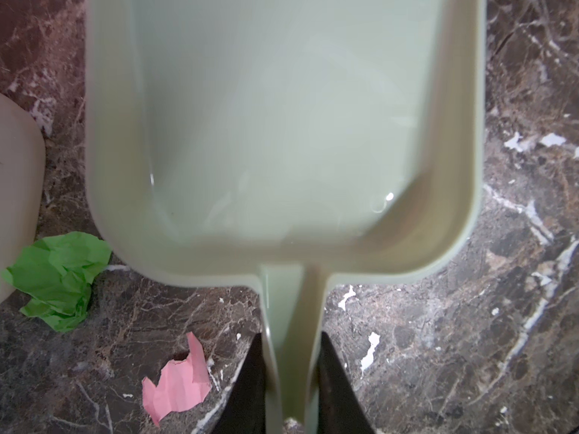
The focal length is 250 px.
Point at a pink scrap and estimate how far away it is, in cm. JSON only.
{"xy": [176, 385], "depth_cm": 21.2}
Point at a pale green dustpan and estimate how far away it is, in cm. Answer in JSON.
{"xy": [281, 120], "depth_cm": 9.6}
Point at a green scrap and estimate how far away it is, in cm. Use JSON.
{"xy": [55, 276], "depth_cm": 20.4}
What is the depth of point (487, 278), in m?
0.187
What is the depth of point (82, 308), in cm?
21.6
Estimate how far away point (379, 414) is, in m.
0.202
